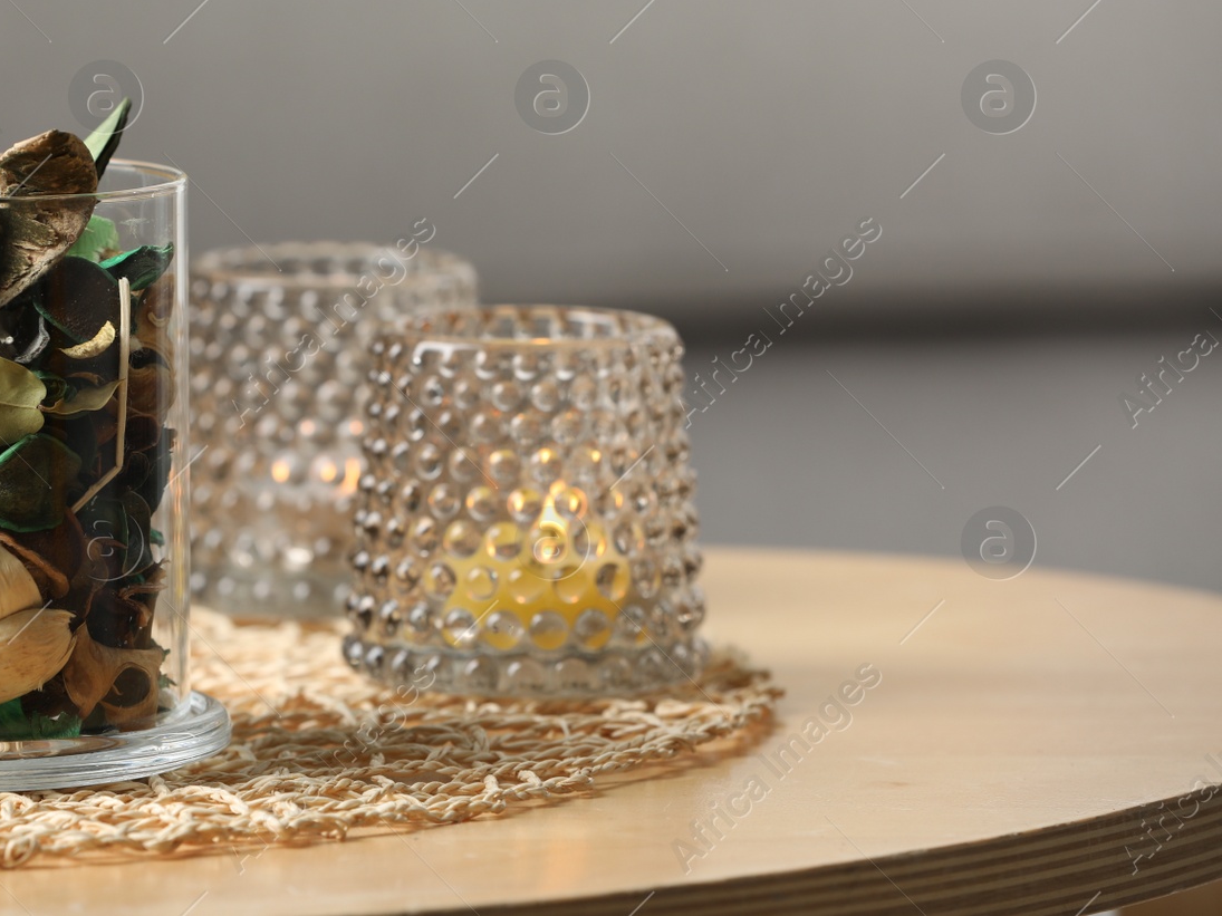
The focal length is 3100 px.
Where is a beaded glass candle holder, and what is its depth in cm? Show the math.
Location: (528, 505)
Edge pixels: (525, 692), (528, 306)
Size in pixels = √((528 − 525)² + (692 − 306)²) = 386 px
Physical size ≈ 8.7 cm
Distance = focal length × physical size ÷ size in pixels = 3100 × 8.7 ÷ 386 = 69.9 cm
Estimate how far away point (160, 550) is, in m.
0.637
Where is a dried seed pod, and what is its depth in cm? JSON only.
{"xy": [35, 215], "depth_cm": 60.8}
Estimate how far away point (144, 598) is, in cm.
62.9
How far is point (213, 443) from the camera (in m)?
0.800
